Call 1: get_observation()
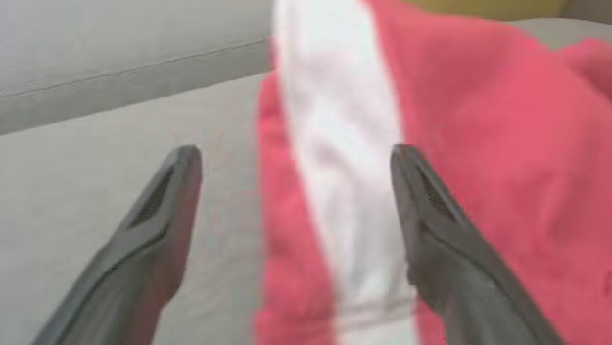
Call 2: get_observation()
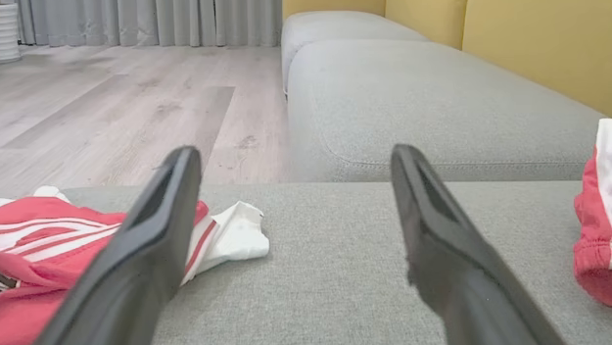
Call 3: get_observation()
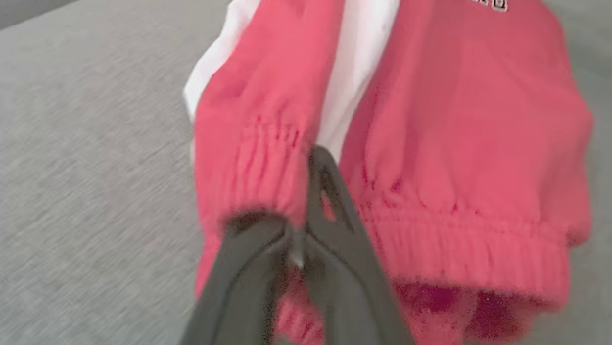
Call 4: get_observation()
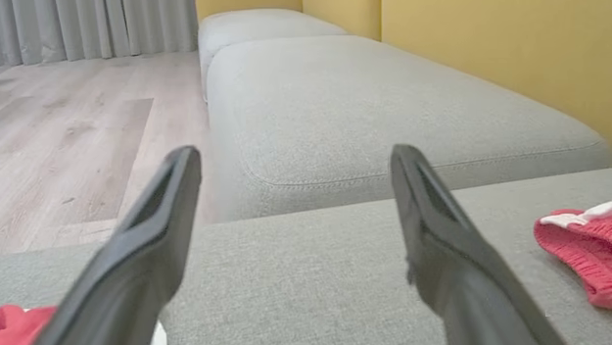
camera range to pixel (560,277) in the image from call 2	34.5 cm
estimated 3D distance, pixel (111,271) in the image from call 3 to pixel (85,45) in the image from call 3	14.5 cm
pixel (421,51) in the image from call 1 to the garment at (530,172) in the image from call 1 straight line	4.2 cm
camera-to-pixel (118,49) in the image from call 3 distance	25.0 cm
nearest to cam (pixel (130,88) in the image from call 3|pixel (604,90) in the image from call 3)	pixel (130,88) in the image from call 3
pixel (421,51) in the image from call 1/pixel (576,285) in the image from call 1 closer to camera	pixel (576,285) in the image from call 1
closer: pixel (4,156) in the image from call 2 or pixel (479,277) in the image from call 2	pixel (479,277) in the image from call 2
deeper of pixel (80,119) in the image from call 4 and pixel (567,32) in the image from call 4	pixel (80,119) in the image from call 4
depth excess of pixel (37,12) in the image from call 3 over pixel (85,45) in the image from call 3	16.1 cm
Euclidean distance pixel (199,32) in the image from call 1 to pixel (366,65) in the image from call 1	39.6 cm
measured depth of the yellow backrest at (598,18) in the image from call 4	74.4 cm
